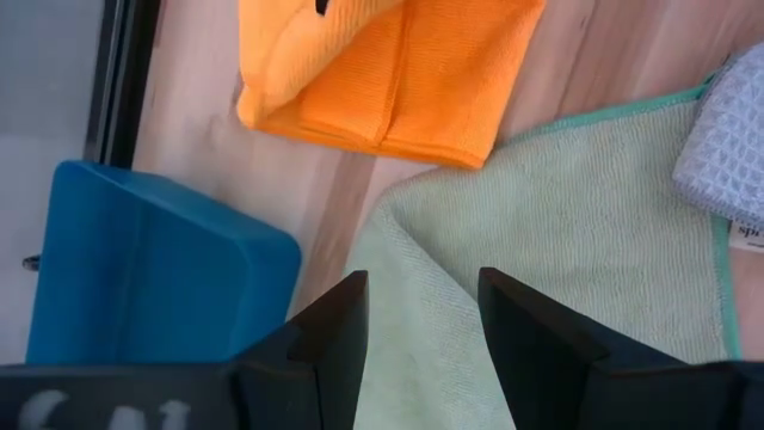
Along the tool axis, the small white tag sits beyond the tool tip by 0.079 meters.
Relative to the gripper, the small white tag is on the right.
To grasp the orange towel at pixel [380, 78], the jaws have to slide left.
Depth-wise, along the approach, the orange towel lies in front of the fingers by 0.148 meters.
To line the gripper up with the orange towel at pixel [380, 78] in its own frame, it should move 0.014 meters to the left and 0.056 meters up.
